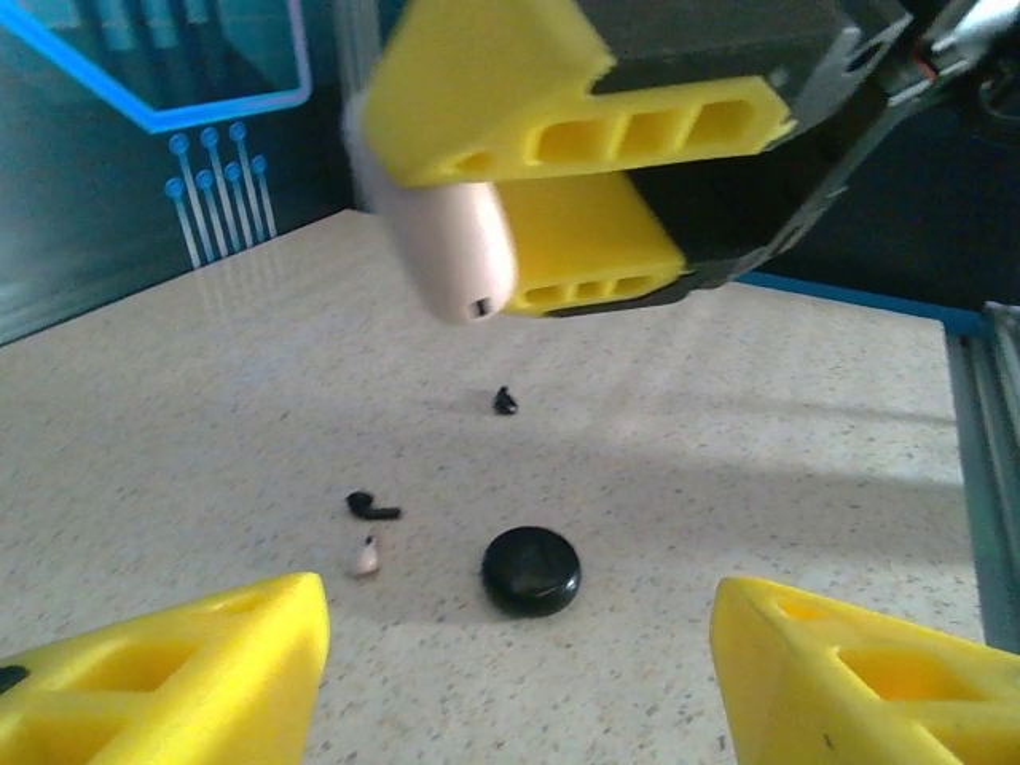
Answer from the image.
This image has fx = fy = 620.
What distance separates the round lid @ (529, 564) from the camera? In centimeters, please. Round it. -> 30 centimeters.
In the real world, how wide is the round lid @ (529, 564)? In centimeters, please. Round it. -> 5 centimeters.
